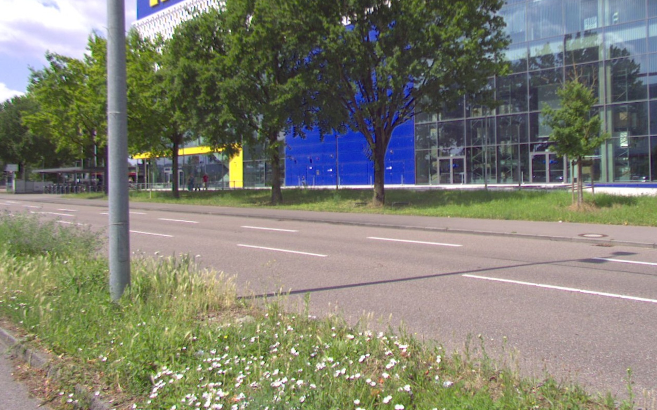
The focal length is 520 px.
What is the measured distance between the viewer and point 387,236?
16.3 metres

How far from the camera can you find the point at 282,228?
19.7 meters

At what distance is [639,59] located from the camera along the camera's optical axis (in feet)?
102

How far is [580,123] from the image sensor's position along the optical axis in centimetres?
1852

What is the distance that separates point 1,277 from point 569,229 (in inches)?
576

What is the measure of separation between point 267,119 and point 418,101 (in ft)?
31.3

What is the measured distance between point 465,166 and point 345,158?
1307cm

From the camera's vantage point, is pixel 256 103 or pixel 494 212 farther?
pixel 256 103

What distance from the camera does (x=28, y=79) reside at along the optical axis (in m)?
46.5

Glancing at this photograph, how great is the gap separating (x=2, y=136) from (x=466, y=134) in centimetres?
5462

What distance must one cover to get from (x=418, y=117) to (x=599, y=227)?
1221 centimetres

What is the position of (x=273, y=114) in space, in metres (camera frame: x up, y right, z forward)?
(4.93, -3.01, 28.97)

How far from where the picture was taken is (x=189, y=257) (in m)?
10.7

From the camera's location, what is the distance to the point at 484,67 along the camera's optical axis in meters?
22.3

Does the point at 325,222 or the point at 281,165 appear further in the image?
the point at 281,165

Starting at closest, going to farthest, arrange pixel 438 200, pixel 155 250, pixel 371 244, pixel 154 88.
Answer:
1. pixel 155 250
2. pixel 371 244
3. pixel 438 200
4. pixel 154 88

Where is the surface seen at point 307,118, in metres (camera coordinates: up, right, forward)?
(5.37, -1.31, 32.87)

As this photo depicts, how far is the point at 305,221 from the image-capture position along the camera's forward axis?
21930 mm

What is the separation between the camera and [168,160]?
132 ft

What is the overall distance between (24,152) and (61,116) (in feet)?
67.2

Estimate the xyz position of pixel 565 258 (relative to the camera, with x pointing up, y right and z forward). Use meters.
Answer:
(-1.07, 4.87, 10.28)

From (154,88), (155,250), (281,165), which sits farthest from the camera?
(154,88)
